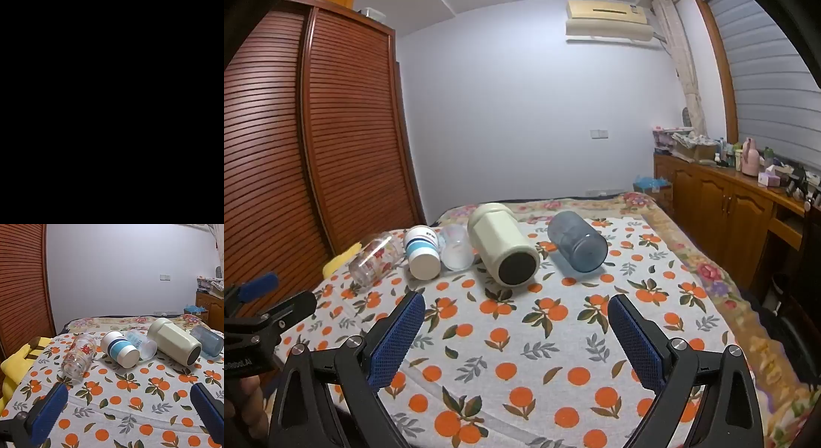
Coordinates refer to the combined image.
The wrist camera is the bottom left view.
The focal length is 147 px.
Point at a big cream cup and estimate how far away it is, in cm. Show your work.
Position in the image: (175, 341)
Edge pixels: (165, 354), (182, 329)
Size in pixels = √((182 - 165)² + (354 - 329)²) = 30 px
True size ≈ 7.5 cm
Depth = focal length · true size / size in pixels = 147 · 7.5 / 30 = 36.8 cm
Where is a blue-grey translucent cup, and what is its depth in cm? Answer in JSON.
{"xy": [209, 341], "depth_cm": 36.5}
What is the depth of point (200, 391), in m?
0.09
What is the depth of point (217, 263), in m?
2.02
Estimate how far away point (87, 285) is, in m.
2.04
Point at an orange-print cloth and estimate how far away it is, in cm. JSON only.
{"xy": [131, 412], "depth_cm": 22.6}
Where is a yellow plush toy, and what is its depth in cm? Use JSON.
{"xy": [16, 364], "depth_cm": 43.2}
